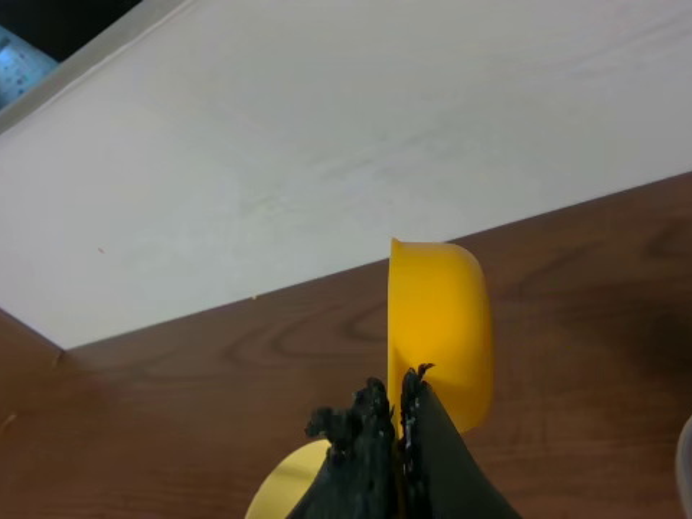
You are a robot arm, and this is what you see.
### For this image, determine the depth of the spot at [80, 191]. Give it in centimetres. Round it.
Somewhere near 64 cm.

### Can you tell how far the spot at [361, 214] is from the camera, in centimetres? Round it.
Roughly 56 cm from the viewpoint.

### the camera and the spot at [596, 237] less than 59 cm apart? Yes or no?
Yes

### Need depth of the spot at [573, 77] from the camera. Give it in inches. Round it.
Somewhere near 16 in.

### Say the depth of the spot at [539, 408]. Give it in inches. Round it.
It's about 14 in away.

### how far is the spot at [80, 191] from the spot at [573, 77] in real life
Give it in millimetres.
About 607 mm, straight-line.

